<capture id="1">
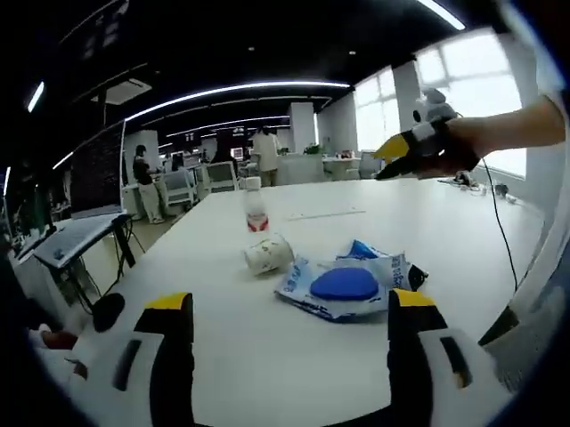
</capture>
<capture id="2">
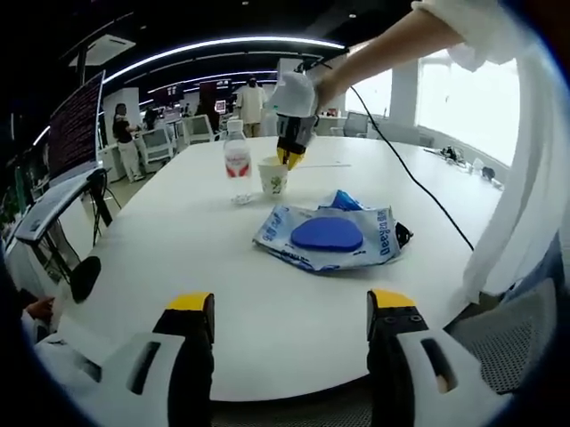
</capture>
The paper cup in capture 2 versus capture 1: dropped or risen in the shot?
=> risen
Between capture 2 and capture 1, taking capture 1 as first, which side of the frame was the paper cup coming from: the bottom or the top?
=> the bottom
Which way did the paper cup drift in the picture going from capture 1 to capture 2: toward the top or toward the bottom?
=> toward the top
